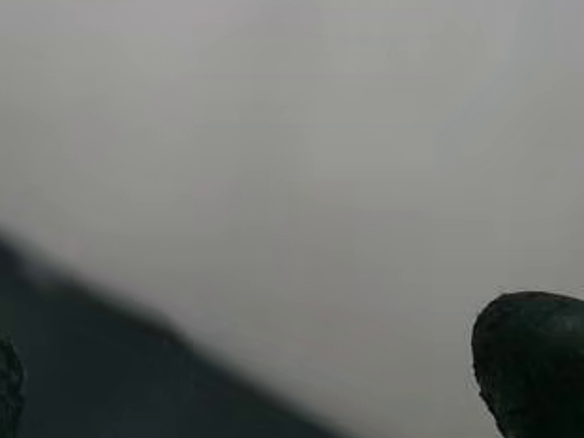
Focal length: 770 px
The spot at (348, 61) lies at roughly 51 cm from the camera.
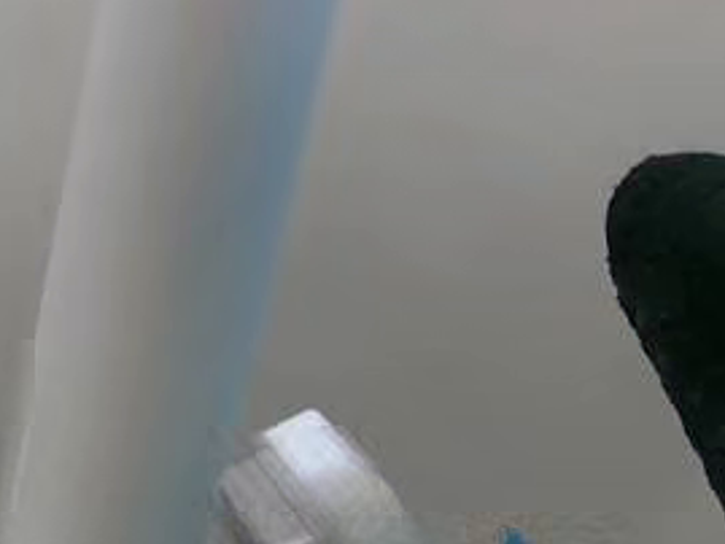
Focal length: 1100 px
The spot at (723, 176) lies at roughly 10 cm from the camera.
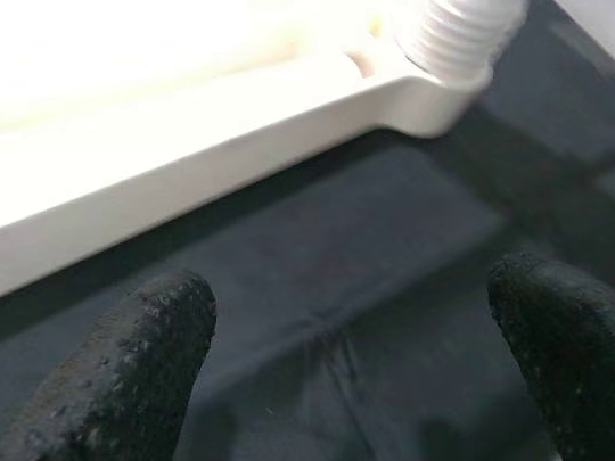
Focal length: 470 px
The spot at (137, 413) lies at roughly 6 cm from the camera.
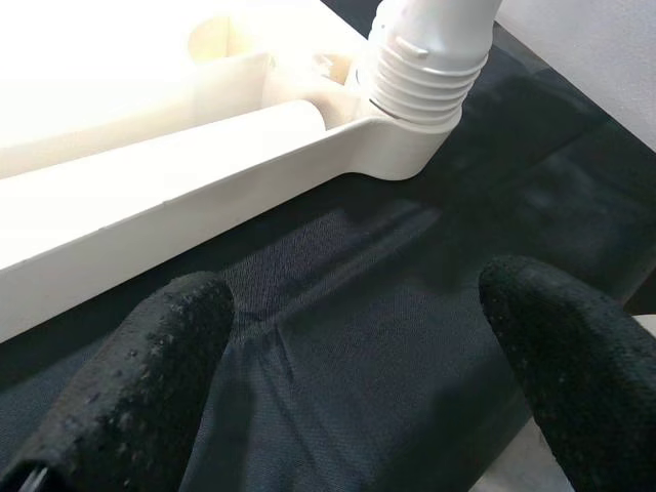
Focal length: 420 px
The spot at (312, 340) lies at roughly 17 cm from the camera.
